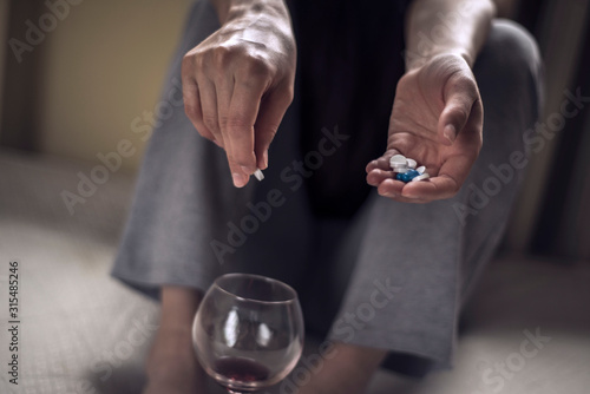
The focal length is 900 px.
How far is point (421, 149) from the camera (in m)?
0.829
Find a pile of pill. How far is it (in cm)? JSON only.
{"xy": [407, 169], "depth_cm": 81.8}
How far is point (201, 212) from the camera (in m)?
1.134
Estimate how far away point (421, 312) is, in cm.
112.0
